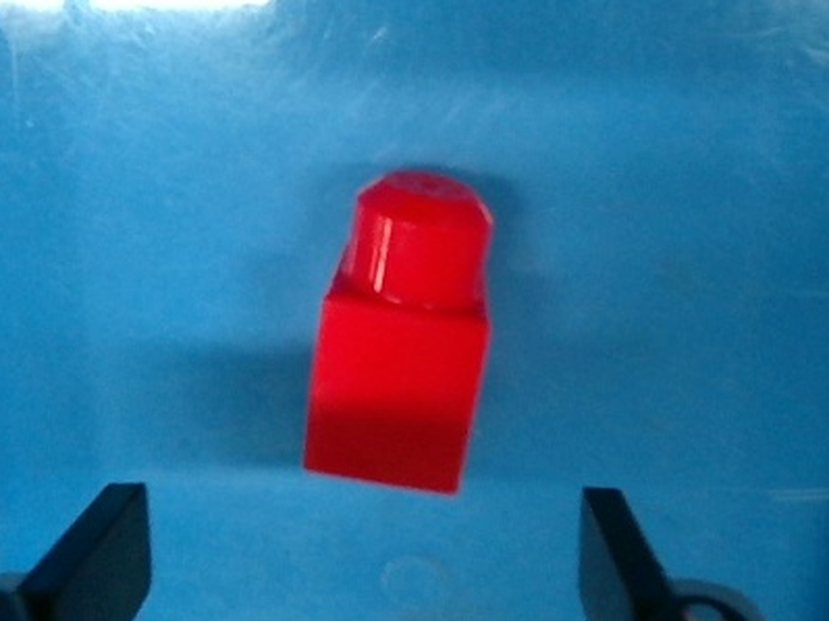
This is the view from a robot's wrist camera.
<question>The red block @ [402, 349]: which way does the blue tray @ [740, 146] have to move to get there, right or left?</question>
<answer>left</answer>
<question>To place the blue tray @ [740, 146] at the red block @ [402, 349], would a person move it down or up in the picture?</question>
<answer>down</answer>
